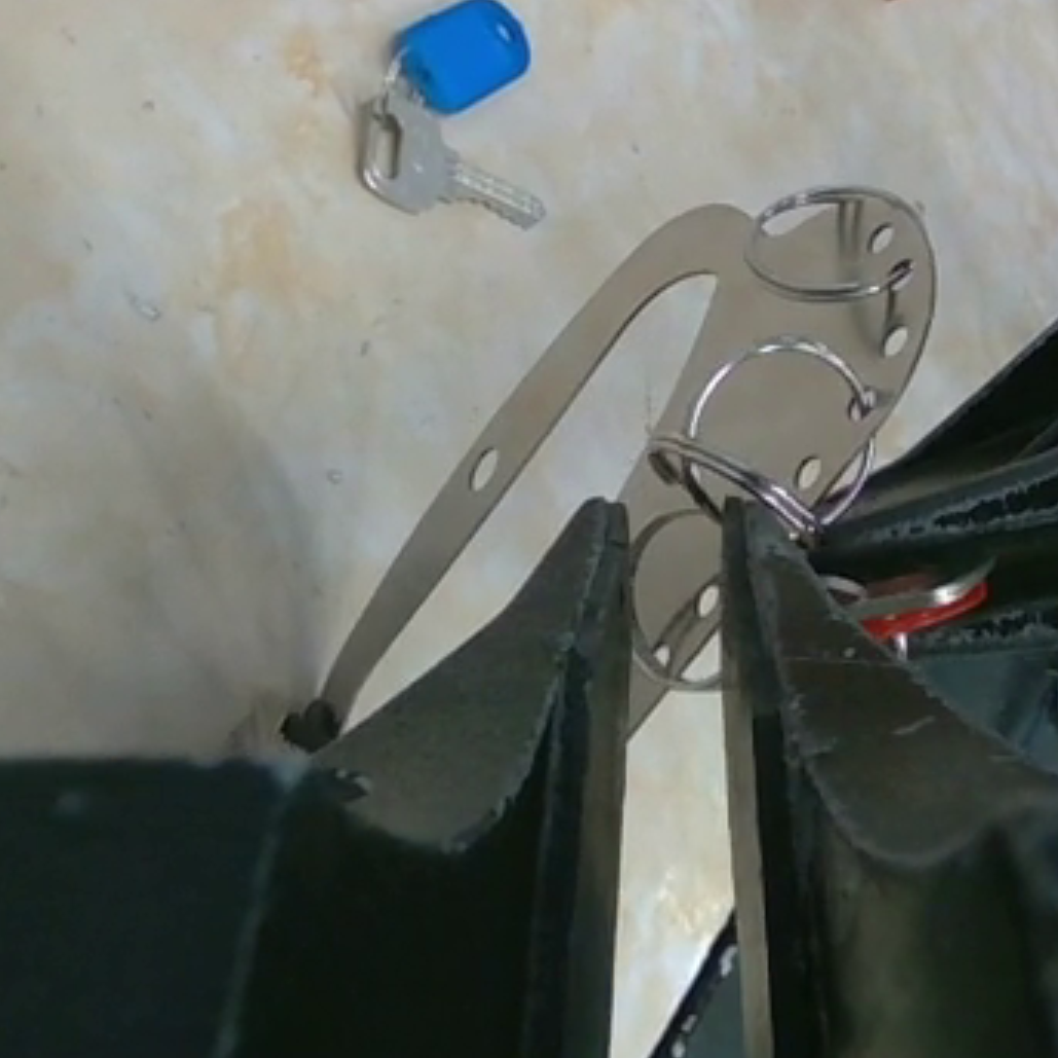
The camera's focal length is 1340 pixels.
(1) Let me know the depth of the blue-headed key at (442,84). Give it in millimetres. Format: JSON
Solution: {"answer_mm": 298}
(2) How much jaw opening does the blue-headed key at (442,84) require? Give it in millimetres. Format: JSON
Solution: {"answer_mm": 23}
